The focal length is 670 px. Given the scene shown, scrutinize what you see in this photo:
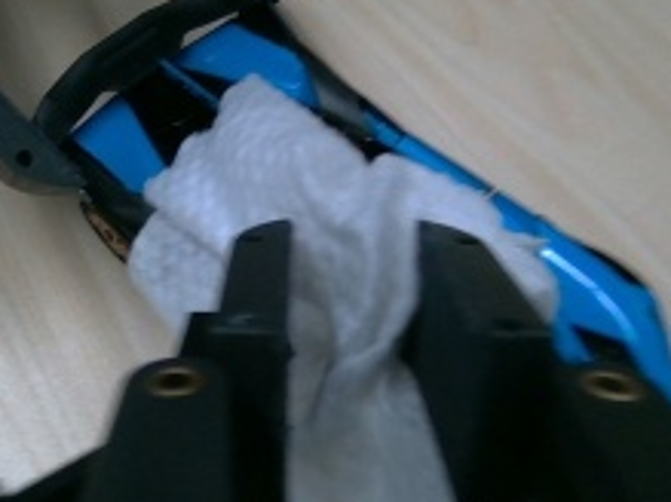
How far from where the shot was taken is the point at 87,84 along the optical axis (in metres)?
0.142

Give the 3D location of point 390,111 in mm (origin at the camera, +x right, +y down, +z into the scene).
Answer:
(15, -39, 188)

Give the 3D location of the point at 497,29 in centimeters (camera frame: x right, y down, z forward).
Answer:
(5.0, -6.9, 20.7)

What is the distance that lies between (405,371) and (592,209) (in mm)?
105

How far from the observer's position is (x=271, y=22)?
0.159 metres

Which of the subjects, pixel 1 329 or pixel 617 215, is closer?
pixel 1 329

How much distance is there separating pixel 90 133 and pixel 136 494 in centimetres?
10.8

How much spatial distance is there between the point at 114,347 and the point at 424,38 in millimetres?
128

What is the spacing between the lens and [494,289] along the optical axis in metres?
0.079

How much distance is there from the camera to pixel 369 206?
9.7 cm

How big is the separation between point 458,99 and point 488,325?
0.132 m

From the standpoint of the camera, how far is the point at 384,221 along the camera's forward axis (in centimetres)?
9.6

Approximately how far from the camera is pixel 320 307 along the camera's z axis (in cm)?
9.7

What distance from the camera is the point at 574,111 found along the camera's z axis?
0.194 meters

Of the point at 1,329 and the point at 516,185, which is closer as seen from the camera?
the point at 1,329

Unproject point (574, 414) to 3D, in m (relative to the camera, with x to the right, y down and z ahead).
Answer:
(0.022, 0.015, 0.064)

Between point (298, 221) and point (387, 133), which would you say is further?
point (387, 133)

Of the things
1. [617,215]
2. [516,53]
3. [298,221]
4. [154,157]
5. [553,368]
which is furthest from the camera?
[516,53]

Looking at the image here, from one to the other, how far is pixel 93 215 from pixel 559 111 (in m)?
0.131

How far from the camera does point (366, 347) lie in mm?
94

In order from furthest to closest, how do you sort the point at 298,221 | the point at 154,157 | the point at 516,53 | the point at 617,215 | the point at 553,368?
1. the point at 516,53
2. the point at 617,215
3. the point at 154,157
4. the point at 298,221
5. the point at 553,368

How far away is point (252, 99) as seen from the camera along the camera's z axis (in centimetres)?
11.6

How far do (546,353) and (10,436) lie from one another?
0.115m
